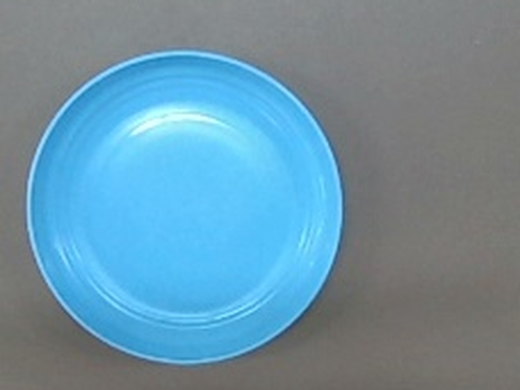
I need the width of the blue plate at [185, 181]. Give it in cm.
~19.6 cm.

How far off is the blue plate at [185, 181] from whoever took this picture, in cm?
~56.9 cm.

